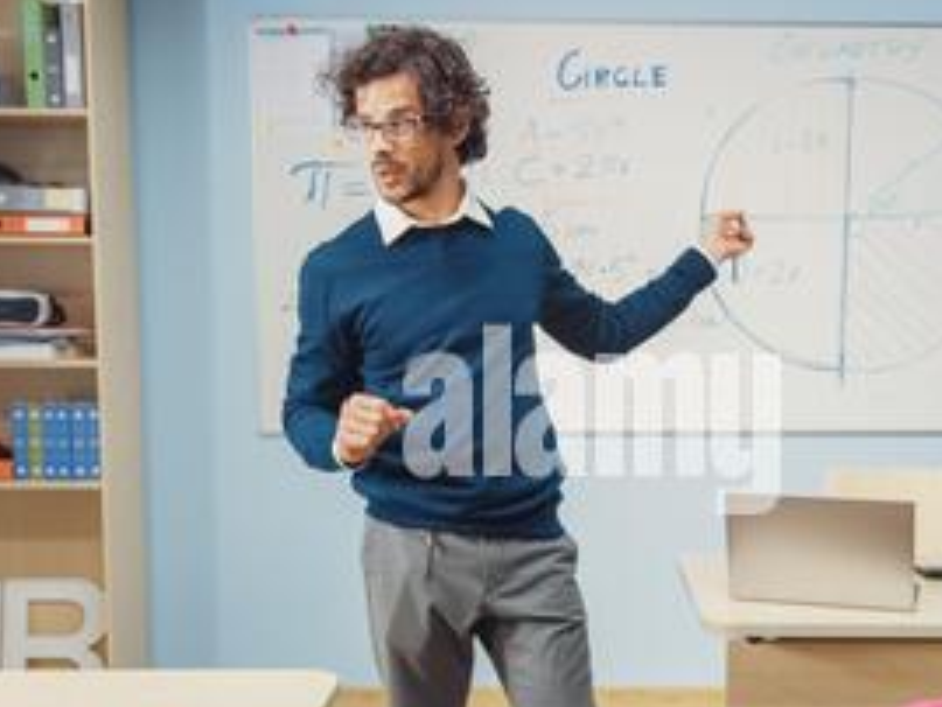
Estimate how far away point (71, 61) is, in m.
3.06
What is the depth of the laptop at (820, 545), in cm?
205.1
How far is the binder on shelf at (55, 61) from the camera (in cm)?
308.0
